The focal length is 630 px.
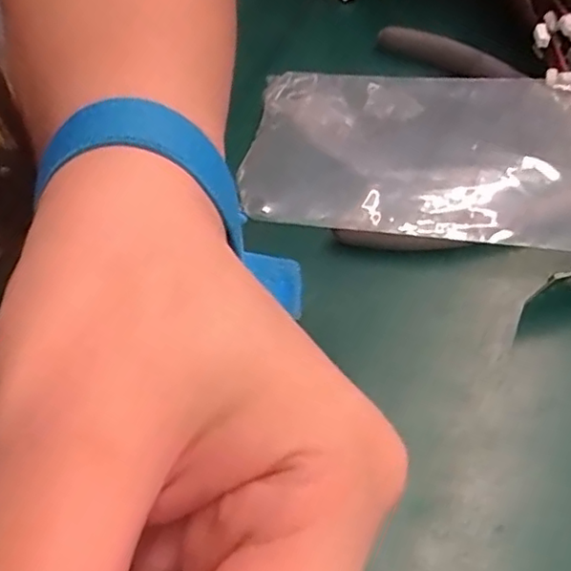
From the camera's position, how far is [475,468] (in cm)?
17.8

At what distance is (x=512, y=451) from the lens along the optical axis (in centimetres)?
18.0

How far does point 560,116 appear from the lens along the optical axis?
0.233m

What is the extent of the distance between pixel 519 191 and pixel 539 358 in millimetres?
58

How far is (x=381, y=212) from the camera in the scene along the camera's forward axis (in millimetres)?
213

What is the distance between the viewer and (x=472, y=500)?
0.172 metres

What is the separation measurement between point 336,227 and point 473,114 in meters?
0.071

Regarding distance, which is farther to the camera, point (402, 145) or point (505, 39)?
point (505, 39)

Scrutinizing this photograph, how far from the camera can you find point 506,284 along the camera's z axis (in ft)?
0.690

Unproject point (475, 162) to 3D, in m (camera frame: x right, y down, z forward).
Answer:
(0.066, -0.042, 0.218)

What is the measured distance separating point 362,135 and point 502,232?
0.215ft

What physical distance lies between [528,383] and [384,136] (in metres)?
0.102

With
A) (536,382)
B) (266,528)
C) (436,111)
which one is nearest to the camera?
(266,528)

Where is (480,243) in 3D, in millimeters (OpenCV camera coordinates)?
(66, -14, 210)

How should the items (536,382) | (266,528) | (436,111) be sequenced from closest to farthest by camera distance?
1. (266,528)
2. (536,382)
3. (436,111)

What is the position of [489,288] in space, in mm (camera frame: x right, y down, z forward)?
(69, 1, 210)

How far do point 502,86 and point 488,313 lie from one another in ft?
0.306

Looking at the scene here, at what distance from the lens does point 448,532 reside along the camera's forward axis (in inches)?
6.62

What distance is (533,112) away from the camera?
0.235m

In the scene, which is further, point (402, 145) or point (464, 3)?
point (464, 3)

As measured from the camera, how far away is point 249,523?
0.280 feet
